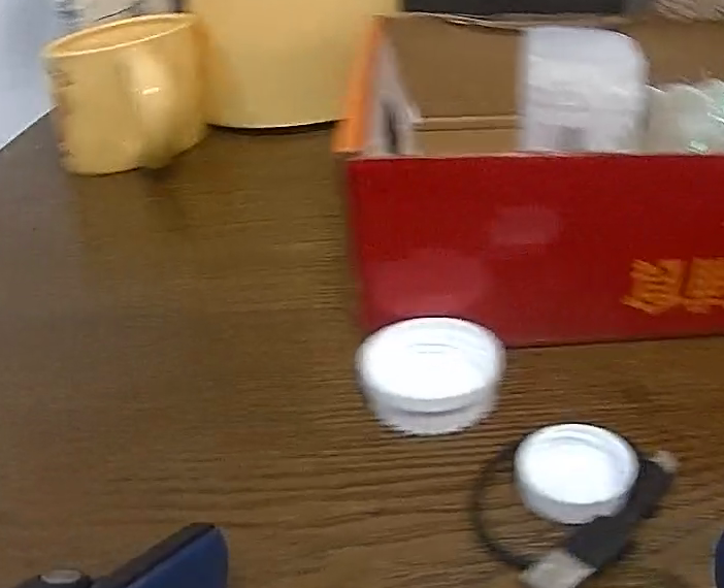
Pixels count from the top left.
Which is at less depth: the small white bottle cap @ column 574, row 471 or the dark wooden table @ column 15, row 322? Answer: small white bottle cap
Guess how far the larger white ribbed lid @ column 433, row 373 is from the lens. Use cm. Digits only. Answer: 22.0
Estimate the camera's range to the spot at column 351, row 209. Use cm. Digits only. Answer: 22.8
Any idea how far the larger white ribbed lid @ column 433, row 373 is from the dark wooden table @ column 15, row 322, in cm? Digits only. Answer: 19.0
